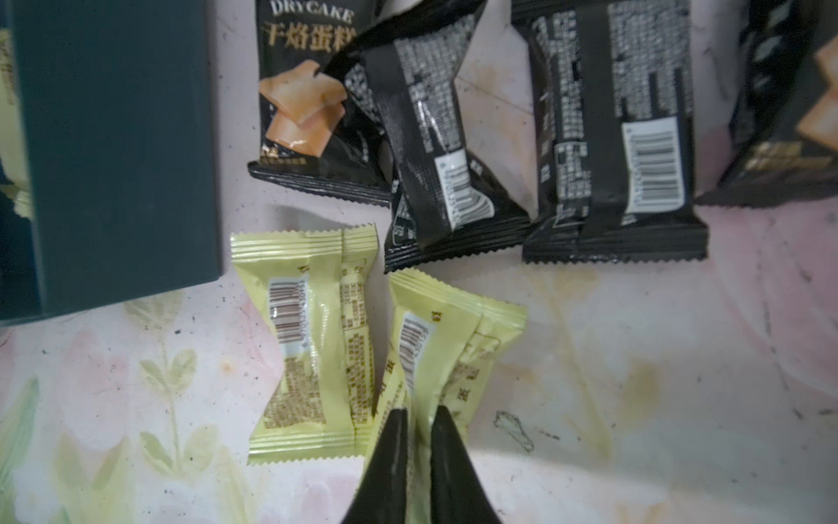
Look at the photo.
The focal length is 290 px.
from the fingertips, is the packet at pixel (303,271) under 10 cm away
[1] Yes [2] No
1
